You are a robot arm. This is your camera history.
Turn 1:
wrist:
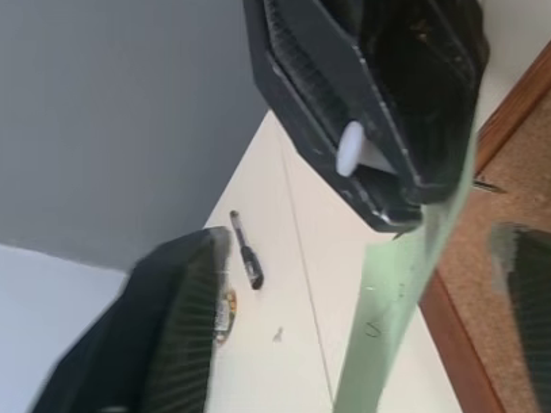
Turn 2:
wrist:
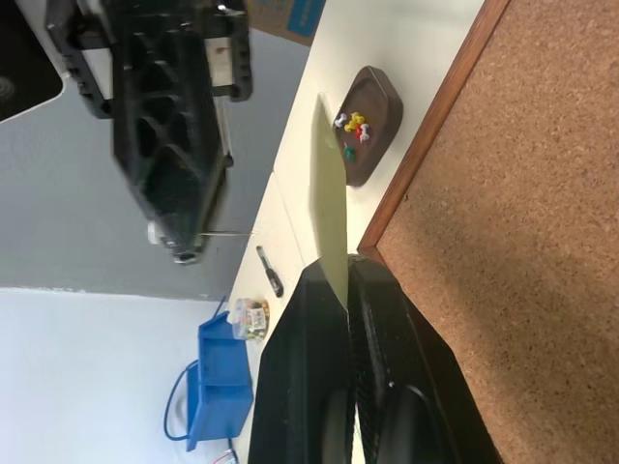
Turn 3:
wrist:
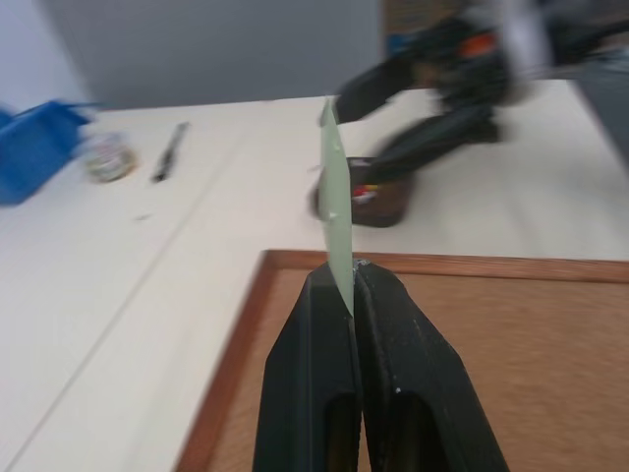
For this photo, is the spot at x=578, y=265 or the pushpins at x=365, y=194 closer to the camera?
It looks like the spot at x=578, y=265 is nearer.
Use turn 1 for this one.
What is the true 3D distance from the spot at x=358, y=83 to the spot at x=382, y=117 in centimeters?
~0.7 centimeters
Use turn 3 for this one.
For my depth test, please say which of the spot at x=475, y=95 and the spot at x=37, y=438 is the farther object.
I think the spot at x=37, y=438.
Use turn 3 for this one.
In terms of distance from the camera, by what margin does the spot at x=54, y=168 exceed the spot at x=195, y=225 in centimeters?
Around 16.0 centimeters deeper.
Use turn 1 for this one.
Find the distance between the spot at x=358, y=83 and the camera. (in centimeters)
I'd estimate 7.7 centimeters.
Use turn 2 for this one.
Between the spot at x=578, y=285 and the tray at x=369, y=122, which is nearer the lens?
The spot at x=578, y=285, by the look of it.
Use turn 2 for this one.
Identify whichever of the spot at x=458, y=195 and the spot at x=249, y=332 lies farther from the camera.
The spot at x=249, y=332 is the more distant one.
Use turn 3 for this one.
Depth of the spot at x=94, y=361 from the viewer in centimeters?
Somewhere near 28.5 centimeters.
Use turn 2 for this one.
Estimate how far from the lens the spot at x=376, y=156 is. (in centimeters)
The camera is 32.4 centimeters from the spot at x=376, y=156.
